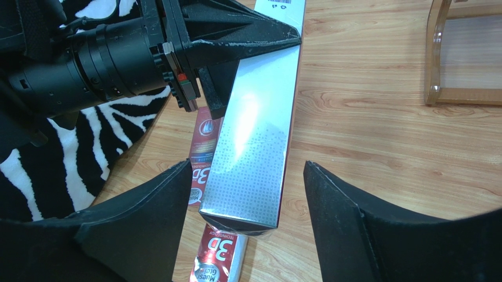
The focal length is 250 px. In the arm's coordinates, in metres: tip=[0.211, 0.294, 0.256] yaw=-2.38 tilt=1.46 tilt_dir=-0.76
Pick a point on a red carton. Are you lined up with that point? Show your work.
Red carton: pixel (253, 147)
Spot straight below the gripper: (246, 169)
Offset right in the image ≈ 0.006 m
Offset up in the image ≈ 0.011 m
Image right, in the arm's axes = (cos(yaw), sin(yaw)) = (cos(-2.38), sin(-2.38)) = (-0.724, -0.690)
Image up, in the arm's axes = (-sin(yaw), cos(yaw)) = (0.690, -0.724)
Move = offset right * image right + offset up * image up = 0.006 * (-0.724, -0.690) + 0.011 * (0.690, -0.724) = (0.003, -0.012) m
Target = tip + move = (0.211, 0.294) + (0.003, -0.012) = (0.214, 0.282) m
Distance to move = sqrt(0.003^2 + (-0.012)^2) = 0.012 m
Lined up (within 0.02 m)? 0.012 < 0.02, so yes
